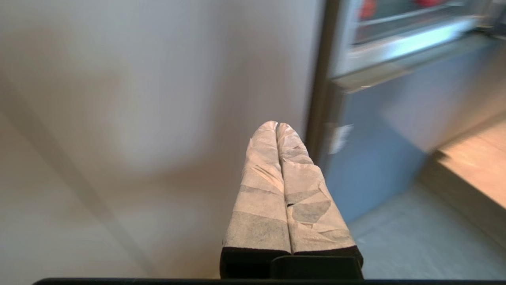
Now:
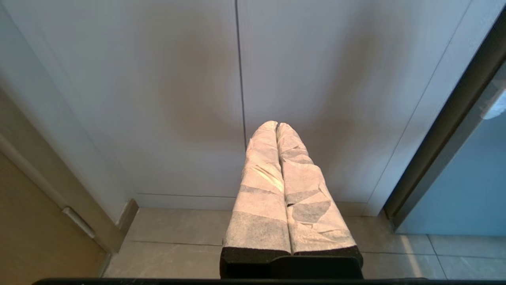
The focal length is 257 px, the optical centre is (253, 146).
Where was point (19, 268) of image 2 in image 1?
out of view
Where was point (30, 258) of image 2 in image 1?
out of view
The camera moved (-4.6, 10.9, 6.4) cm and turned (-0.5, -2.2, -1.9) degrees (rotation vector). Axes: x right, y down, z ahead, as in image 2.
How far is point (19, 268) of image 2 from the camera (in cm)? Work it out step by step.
Match in image 1: out of view, so can't triangulate
Depth by eye ≈ 61.3 cm
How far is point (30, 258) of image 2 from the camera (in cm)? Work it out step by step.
Match in image 1: out of view, so can't triangulate
Depth by eye ≈ 64.1 cm
